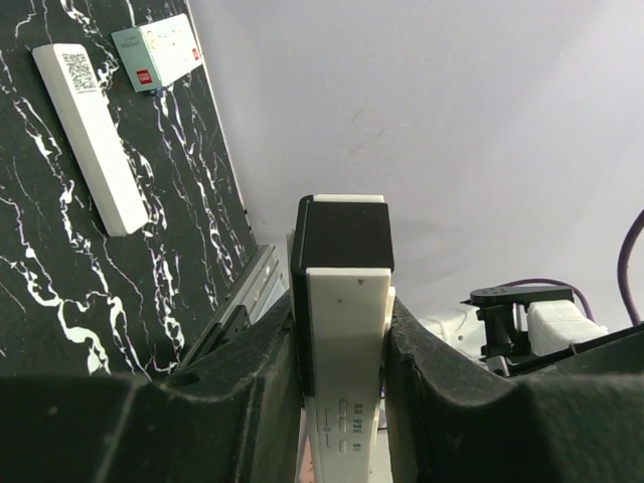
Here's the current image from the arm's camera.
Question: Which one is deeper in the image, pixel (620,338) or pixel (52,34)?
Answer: pixel (52,34)

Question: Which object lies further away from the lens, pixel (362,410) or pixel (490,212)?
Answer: pixel (490,212)

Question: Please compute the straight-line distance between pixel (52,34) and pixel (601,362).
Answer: 42.6 centimeters

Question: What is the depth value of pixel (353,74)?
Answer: 65.1 centimeters

